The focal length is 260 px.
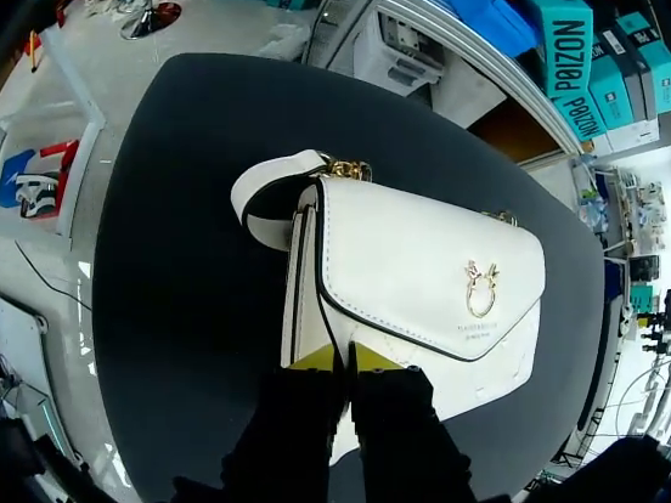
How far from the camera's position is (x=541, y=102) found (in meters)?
0.464

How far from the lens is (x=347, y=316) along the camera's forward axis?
0.350ft

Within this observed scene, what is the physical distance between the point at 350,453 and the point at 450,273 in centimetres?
15.3

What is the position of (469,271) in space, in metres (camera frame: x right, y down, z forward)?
(0.078, 0.011, 0.135)

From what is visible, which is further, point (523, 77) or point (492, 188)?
point (523, 77)

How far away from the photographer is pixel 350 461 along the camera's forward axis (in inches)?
5.98

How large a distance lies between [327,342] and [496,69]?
0.690m

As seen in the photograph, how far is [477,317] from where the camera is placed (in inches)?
5.21

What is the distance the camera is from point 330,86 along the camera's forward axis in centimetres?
18.1

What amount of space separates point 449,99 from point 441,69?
10.25 inches

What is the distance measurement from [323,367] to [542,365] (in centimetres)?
38.6

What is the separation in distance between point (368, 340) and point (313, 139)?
137 millimetres

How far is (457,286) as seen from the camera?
0.426 ft

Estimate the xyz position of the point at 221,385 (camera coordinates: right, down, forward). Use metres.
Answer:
(-0.070, 0.081, 0.130)

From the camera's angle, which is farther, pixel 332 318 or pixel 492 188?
pixel 492 188

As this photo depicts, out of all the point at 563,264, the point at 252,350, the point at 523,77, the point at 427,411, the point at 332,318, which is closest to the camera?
the point at 427,411

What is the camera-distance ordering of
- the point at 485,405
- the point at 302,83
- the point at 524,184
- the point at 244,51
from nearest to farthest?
the point at 302,83 < the point at 485,405 < the point at 524,184 < the point at 244,51

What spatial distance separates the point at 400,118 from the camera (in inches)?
8.01

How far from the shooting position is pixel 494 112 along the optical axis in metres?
0.943

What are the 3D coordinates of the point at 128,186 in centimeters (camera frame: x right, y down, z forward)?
(-13.2, -4.2, 12.1)

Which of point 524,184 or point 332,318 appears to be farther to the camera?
point 524,184

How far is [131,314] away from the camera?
0.115 m

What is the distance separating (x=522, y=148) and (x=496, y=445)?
1207mm
